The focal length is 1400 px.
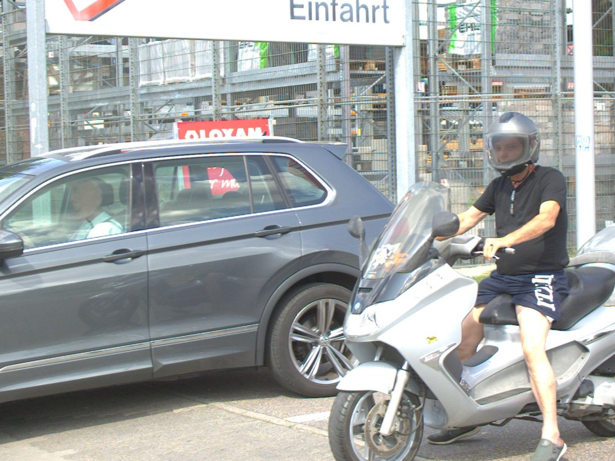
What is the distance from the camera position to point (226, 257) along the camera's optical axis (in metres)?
8.23

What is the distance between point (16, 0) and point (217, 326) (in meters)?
19.4

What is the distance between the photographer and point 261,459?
7.07 m

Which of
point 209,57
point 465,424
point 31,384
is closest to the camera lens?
point 465,424

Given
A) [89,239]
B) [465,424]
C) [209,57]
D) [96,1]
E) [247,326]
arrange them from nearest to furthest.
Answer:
[465,424] < [247,326] < [89,239] < [96,1] < [209,57]

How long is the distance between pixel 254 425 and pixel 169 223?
1408 millimetres

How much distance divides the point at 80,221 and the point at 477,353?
3433mm

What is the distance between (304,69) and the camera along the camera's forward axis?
17841 mm

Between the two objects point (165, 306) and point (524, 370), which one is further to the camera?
point (165, 306)

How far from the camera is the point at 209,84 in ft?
64.7

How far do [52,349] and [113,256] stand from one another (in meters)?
0.63

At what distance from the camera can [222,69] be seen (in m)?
18.7

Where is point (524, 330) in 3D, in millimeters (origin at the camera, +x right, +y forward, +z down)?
(1042, 6728, 477)

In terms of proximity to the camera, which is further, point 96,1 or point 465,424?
point 96,1

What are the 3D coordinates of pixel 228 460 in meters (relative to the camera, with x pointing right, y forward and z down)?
(-0.40, 7.10, 1.16)

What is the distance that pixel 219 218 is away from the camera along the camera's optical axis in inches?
366

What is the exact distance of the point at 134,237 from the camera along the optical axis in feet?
26.5

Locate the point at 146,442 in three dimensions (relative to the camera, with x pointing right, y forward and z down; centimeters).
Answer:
(-87, 756, 114)

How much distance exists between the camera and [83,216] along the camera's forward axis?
9.41m

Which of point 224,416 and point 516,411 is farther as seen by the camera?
point 224,416

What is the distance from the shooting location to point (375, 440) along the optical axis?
20.9 feet

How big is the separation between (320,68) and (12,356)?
393 inches

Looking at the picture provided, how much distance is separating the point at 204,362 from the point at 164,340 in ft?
0.87
